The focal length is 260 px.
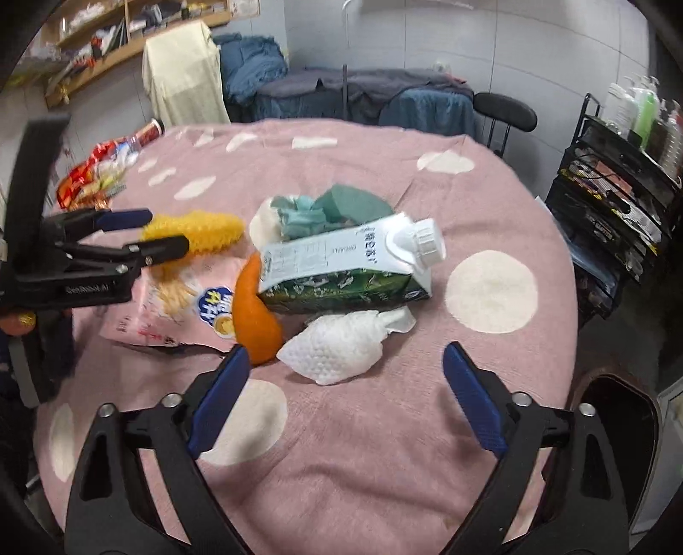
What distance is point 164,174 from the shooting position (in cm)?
42.4

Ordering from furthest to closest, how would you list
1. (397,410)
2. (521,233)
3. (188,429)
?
(521,233)
(397,410)
(188,429)

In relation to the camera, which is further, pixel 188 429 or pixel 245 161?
pixel 245 161

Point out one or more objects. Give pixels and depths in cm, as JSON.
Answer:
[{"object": "peel", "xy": [255, 311], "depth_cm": 17.3}, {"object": "teal cloth", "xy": [307, 213], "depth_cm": 18.1}, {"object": "pink spotted blanket", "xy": [384, 448], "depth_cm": 9.8}, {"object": "snack bag", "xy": [179, 307], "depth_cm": 17.3}, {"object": "carton", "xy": [341, 269], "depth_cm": 15.8}, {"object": "paper towel", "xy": [337, 346], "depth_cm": 14.8}]

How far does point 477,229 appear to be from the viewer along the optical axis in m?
0.188

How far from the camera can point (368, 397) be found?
0.423 feet

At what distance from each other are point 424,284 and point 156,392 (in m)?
0.185

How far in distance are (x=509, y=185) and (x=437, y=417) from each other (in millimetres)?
252

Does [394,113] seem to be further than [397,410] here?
Yes

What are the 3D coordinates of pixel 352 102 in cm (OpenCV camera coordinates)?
(2.1, -60.0, 76.4)

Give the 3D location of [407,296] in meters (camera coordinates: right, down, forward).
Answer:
(0.038, 0.012, 0.162)

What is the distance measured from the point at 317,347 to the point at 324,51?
246.5cm

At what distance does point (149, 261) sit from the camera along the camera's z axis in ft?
0.442

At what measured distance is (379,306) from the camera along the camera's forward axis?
17.6cm

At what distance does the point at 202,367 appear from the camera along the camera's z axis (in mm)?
158

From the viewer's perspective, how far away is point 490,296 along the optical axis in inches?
6.08

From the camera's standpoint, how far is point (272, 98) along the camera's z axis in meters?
1.202

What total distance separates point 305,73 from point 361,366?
212.3 cm
